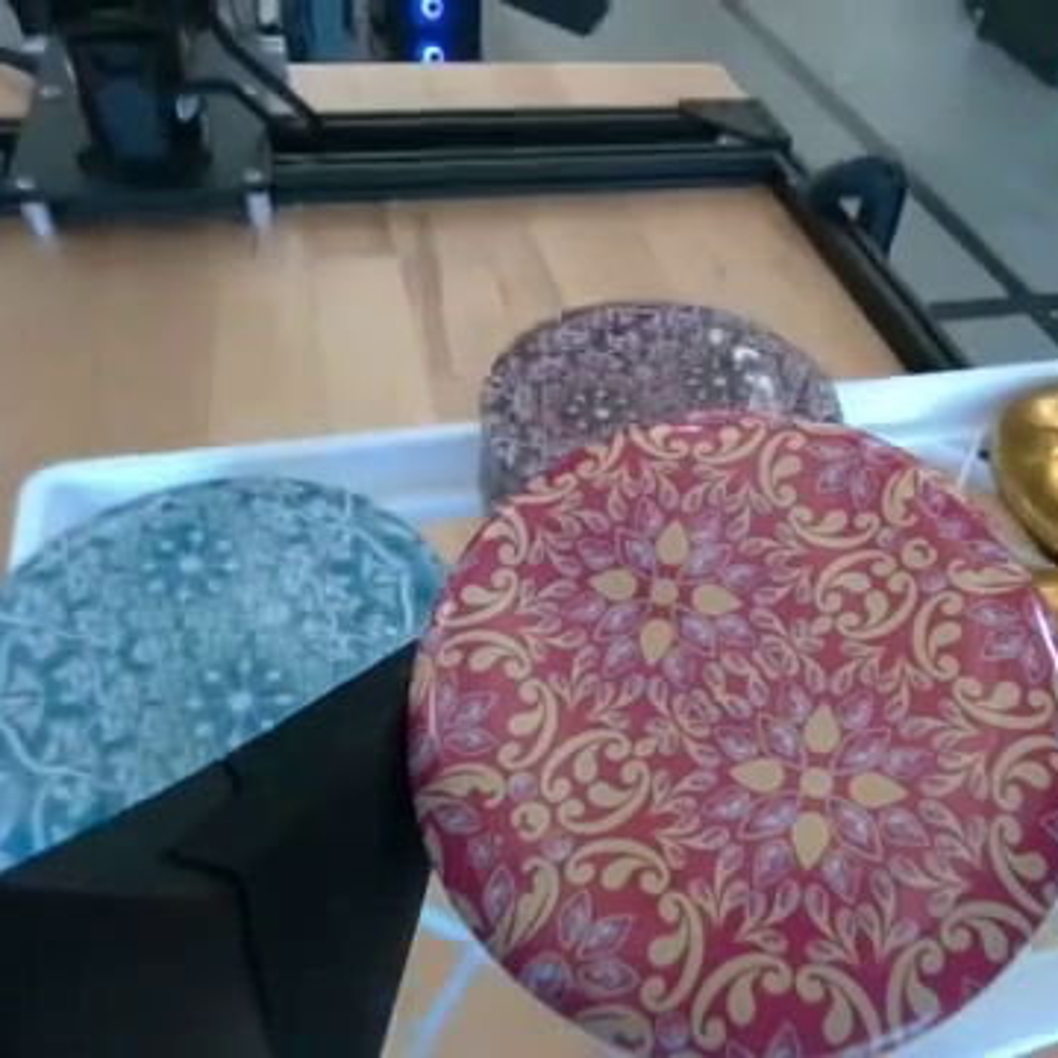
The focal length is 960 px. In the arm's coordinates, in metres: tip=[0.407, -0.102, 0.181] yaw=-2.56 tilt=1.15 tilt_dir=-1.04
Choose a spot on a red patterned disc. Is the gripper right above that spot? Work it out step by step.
Red patterned disc: pixel (750, 739)
Spot straight below the gripper: (744, 688)
Gap right in the picture: about -0.003 m
Gap up in the picture: about -0.018 m
Picture right, in the arm's axes = (cos(yaw), sin(yaw)) = (cos(-2.56), sin(-2.56)) = (-0.836, -0.549)
Picture up, in the arm's axes = (-sin(yaw), cos(yaw)) = (0.549, -0.836)
Move = gap right * picture right + gap up * picture up = -0.003 * (-0.836, -0.549) + (-0.018) * (0.549, -0.836) = (-0.007, 0.017) m
Goal = tip + move = (0.407, -0.102) + (-0.007, 0.017) = (0.400, -0.085) m
Distance to move = sqrt((-0.007)^2 + 0.017^2) = 0.018 m
Lined up (within 0.02 m)? 0.018 < 0.02, so yes
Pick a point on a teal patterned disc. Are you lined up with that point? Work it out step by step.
Teal patterned disc: pixel (189, 630)
Spot straight below the gripper: (744, 688)
Gap right in the picture: about -0.067 m
Gap up in the picture: about 0.009 m
Picture right, in the arm's axes = (cos(yaw), sin(yaw)) = (cos(-2.56), sin(-2.56)) = (-0.836, -0.549)
Picture up, in the arm's axes = (-sin(yaw), cos(yaw)) = (0.549, -0.836)
Move = gap right * picture right + gap up * picture up = -0.067 * (-0.836, -0.549) + 0.009 * (0.549, -0.836) = (0.061, 0.029) m
Goal = tip + move = (0.407, -0.102) + (0.061, 0.029) = (0.468, -0.073) m
Distance to move = sqrt(0.061^2 + 0.029^2) = 0.068 m
Lined up (within 0.02 m)? 0.068 >= 0.02, so no
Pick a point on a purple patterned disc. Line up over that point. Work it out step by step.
Purple patterned disc: pixel (656, 365)
Spot straight below the gripper: (744, 688)
Gap right in the picture: about -0.009 m
Gap up in the picture: about 0.070 m
Picture right, in the arm's axes = (cos(yaw), sin(yaw)) = (cos(-2.56), sin(-2.56)) = (-0.836, -0.549)
Picture up, in the arm's axes = (-sin(yaw), cos(yaw)) = (0.549, -0.836)
Move = gap right * picture right + gap up * picture up = -0.009 * (-0.836, -0.549) + 0.070 * (0.549, -0.836) = (0.046, -0.054) m
Goal = tip + move = (0.407, -0.102) + (0.046, -0.054) = (0.453, -0.156) m
Distance to move = sqrt(0.046^2 + (-0.054)^2) = 0.071 m
Lined up to begin with (within 0.02 m)? 0.071 >= 0.02, so no
